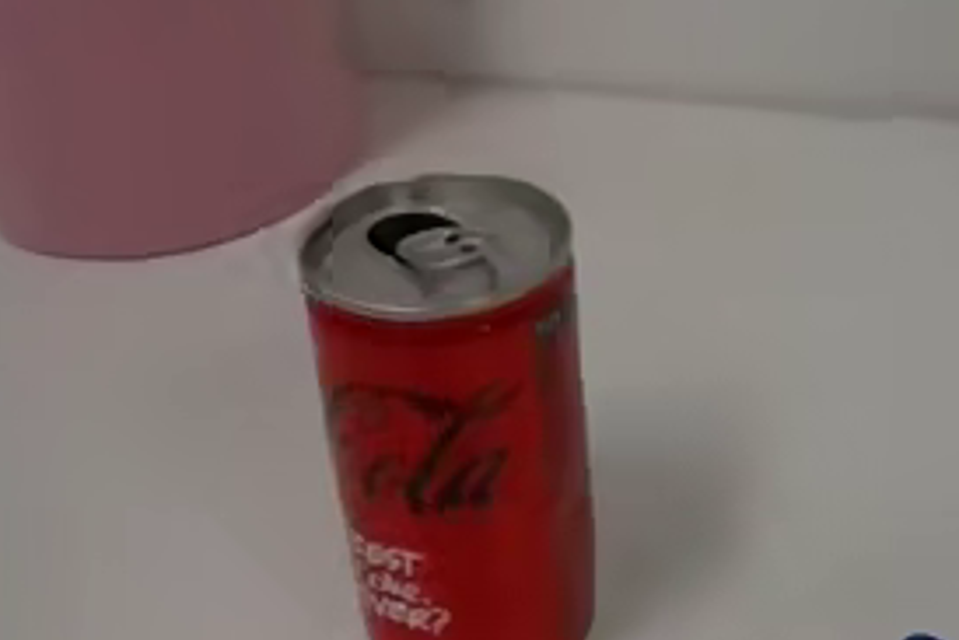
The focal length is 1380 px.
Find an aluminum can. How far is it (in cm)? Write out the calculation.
Pixel: (446, 435)
Opposite edges: (330, 445), (585, 424)
Apparent size = √((585 − 330)² + (445 − 424)²) = 256 px
Actual size ≈ 5.0 cm
Distance from the camera = focal length × actual size ÷ apparent size = 1380 × 5.0 ÷ 256 = 27.0 cm
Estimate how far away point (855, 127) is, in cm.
49.6
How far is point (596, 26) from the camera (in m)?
0.535
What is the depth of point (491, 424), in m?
0.256
